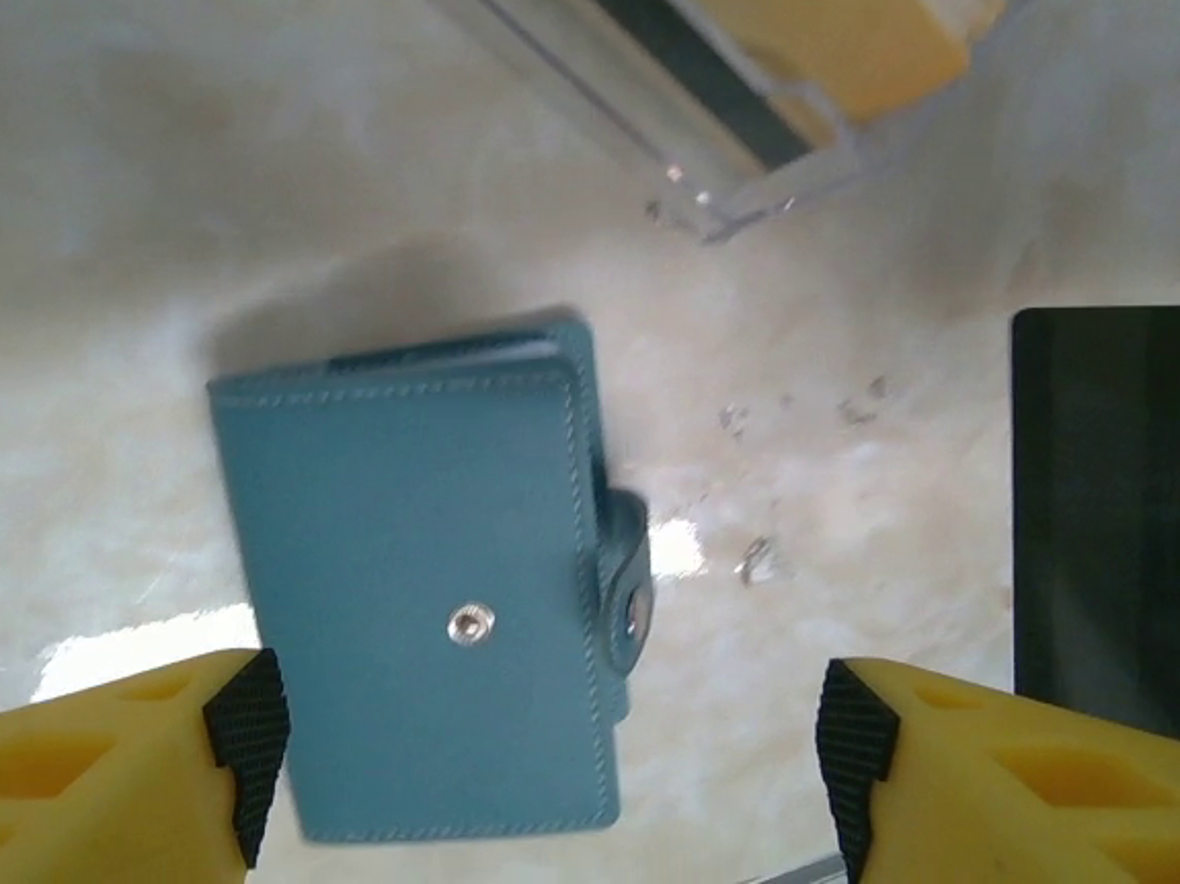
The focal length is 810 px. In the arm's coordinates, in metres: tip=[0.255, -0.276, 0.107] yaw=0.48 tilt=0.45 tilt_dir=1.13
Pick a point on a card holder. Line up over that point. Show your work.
Card holder: pixel (448, 567)
Where the gripper would land: (428, 518)
Error right in the image ≈ 0.003 m
Error up in the image ≈ -0.011 m
Image right, in the arm's axes = (cos(yaw), sin(yaw)) = (cos(0.48), sin(0.48)) = (0.887, 0.462)
Image up, in the arm's axes = (-sin(yaw), cos(yaw)) = (-0.462, 0.887)
Move = error right · image right + error up · image up = 0.003 · (0.887, 0.462) + (-0.011) · (-0.462, 0.887) = (0.008, -0.008) m
Target = tip + move = (0.255, -0.276) + (0.008, -0.008) = (0.263, -0.284) m
Length of the move = √(0.008² + (-0.008)²) = 0.011 m
Lined up before the move (within 0.02 m)? 0.011 < 0.02, so yes
